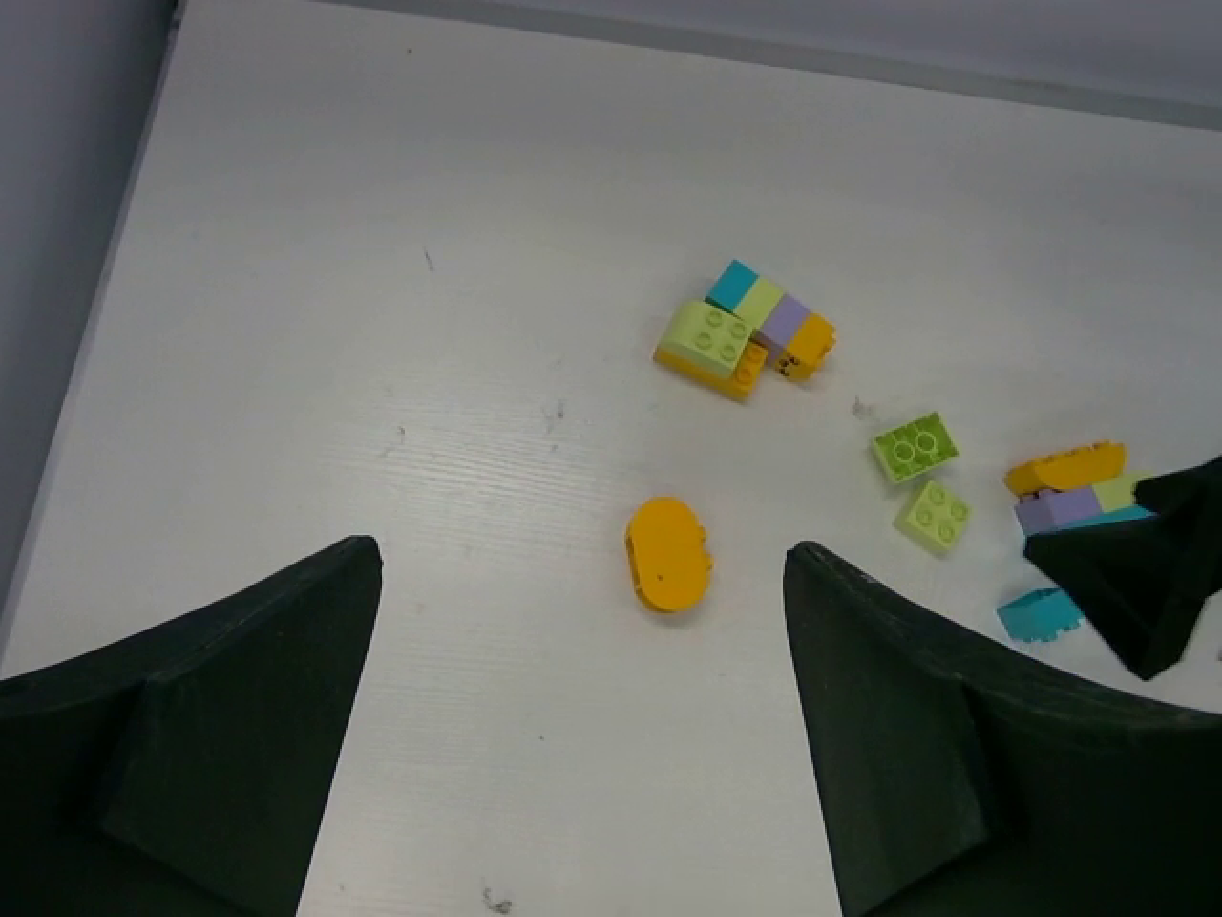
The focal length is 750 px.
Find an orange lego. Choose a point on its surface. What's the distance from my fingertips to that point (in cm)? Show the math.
Where the fingertips would meet: pixel (575, 555), depth: about 14.9 cm
Orange lego: pixel (669, 558), depth: about 41.1 cm
Forward = object depth - fingertip depth = 41.1 - 14.9 = 26.2 cm
Right of the fingertips: about 4.2 cm
Down from the fingertips: about 3.2 cm
Total distance = sqrt(forward^2 + right^2 + down^2) = sqrt(26.2^2 + 4.2^2 + 3.2^2) = 26.7 cm
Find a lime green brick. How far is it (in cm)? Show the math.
Position in the image: (936, 516)
Opposite edges: (912, 500), (959, 536)
Apparent size = sqrt((959 - 912)^2 + (536 - 500)^2) = 59 px
Real size: about 3.4 cm
Depth = focal length * real size / apparent size = 750 * 3.4 / 59 = 43.2 cm
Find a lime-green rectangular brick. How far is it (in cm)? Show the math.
Position in the image: (913, 447)
Opposite edges: (903, 424), (925, 470)
Apparent size = sqrt((925 - 903)^2 + (470 - 424)^2) = 51 px
Real size: about 3.1 cm
Depth = focal length * real size / apparent size = 750 * 3.1 / 51 = 45.6 cm
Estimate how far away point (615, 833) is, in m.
0.40
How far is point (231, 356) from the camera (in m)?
0.45
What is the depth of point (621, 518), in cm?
44.7
